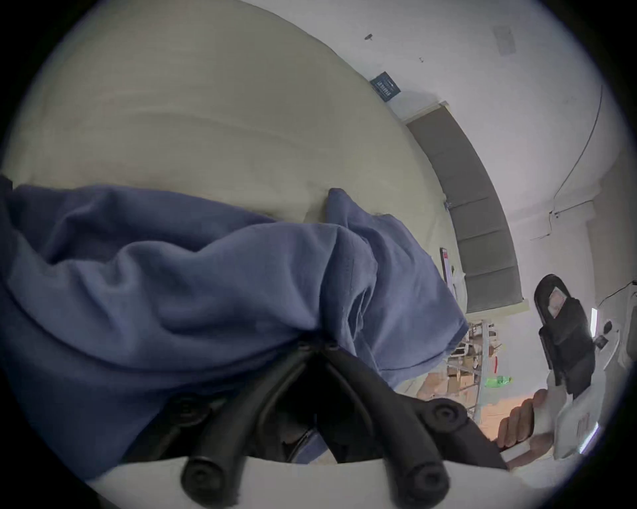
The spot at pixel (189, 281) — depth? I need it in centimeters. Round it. 6 centimeters
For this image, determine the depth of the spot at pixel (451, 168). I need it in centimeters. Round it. 71 centimeters
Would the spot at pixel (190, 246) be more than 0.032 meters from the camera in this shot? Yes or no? Yes
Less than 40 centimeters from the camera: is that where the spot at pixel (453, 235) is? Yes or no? No
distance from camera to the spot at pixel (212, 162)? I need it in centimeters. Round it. 8 centimeters
